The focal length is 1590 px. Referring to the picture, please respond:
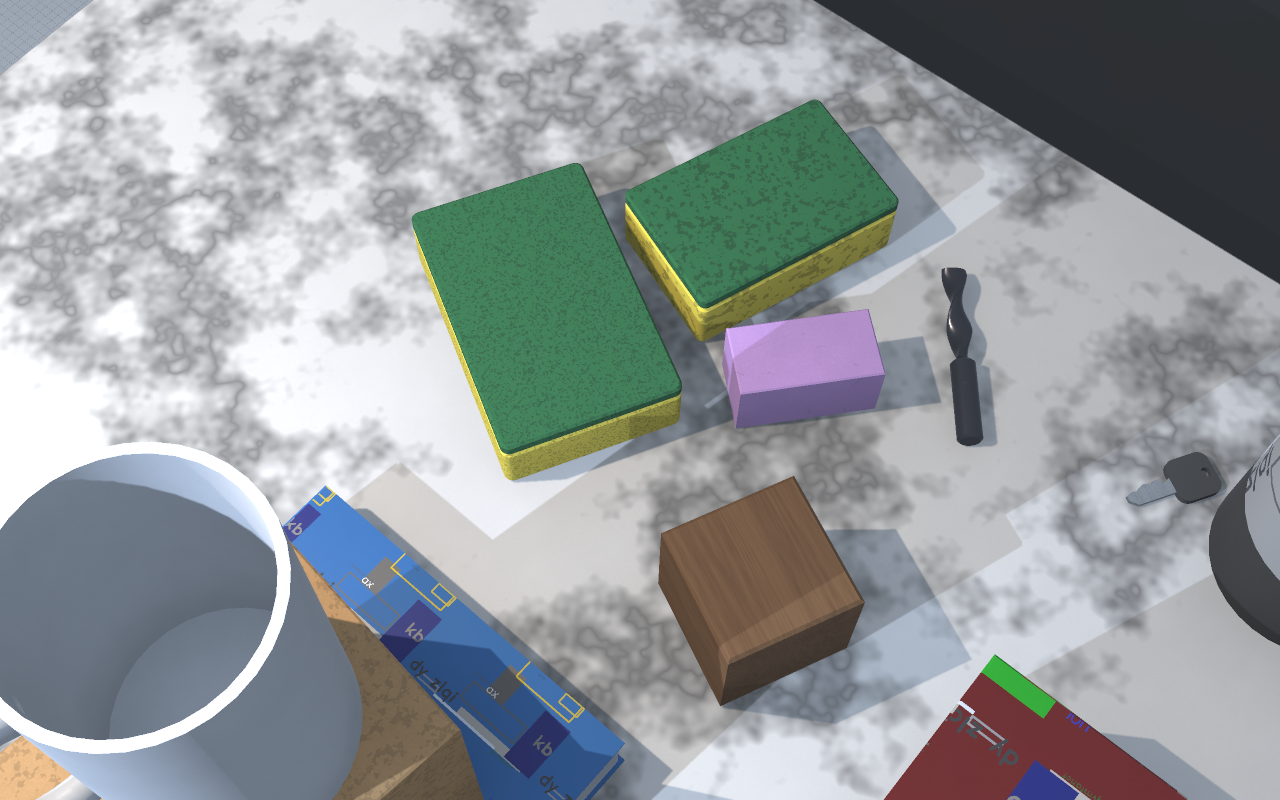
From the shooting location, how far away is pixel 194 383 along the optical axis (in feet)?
2.083

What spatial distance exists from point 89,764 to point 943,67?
3.095 ft

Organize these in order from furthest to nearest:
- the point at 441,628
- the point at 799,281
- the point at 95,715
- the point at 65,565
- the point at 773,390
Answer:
the point at 799,281 > the point at 773,390 > the point at 441,628 > the point at 95,715 > the point at 65,565

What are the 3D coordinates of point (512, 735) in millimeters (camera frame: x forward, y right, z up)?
(547, -44, -116)

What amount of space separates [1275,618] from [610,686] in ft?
0.796

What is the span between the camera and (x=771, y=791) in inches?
22.18

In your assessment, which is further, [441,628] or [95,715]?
[441,628]

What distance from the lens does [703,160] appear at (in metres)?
0.646

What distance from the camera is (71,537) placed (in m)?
0.391

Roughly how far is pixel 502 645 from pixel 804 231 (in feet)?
0.667

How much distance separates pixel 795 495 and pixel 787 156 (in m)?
0.160

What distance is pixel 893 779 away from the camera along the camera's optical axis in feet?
1.856

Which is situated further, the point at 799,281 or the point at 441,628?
the point at 799,281

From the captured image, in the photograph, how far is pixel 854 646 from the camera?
58.8 centimetres

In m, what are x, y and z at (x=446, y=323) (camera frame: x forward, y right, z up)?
(0.639, -0.078, 0.031)

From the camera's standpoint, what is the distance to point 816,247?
62.9 cm

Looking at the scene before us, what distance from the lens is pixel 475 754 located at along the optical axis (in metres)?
0.544
